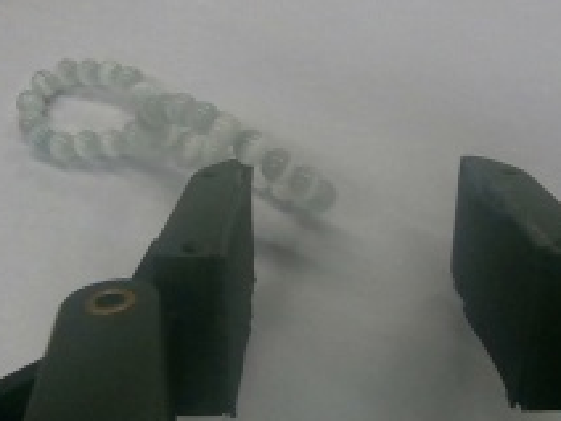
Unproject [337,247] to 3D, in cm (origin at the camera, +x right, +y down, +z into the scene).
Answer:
(1.2, 0.8, 11.9)

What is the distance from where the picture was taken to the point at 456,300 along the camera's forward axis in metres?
0.11

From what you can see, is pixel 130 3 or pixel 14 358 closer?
pixel 14 358

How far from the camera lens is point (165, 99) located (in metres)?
0.14

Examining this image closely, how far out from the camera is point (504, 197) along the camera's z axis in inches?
3.29

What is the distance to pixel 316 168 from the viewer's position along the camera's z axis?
12.9 cm

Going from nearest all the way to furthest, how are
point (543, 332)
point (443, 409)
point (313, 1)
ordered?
1. point (543, 332)
2. point (443, 409)
3. point (313, 1)

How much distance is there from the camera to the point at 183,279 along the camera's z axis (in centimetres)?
7.2

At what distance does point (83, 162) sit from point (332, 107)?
0.192 feet

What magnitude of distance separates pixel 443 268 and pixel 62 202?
8.2cm

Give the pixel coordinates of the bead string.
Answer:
(152, 131)

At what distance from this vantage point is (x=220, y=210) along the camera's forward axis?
0.08 meters

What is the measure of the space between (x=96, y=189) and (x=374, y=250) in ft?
0.20

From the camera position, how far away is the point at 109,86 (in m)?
0.14

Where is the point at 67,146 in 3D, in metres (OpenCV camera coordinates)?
(-0.048, -0.014, 0.133)

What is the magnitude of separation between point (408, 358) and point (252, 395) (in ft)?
0.10

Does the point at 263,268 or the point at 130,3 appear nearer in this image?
the point at 263,268

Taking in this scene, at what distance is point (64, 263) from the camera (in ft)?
0.39
